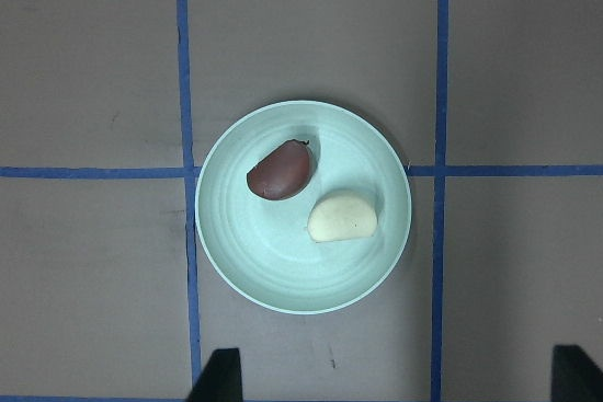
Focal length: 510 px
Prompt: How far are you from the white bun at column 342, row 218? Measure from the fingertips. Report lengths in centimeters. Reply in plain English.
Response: The distance from the fingertips to the white bun at column 342, row 218 is 29.2 centimeters.

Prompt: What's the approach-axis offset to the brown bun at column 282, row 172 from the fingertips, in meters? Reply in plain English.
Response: The forward distance from the fingertips along the approach axis to the brown bun at column 282, row 172 is 0.291 meters.

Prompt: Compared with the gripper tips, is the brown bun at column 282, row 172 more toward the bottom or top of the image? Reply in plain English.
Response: The brown bun at column 282, row 172 is closer to the top edge than the gripper tips.

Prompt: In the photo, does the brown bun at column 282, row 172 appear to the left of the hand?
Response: Yes.

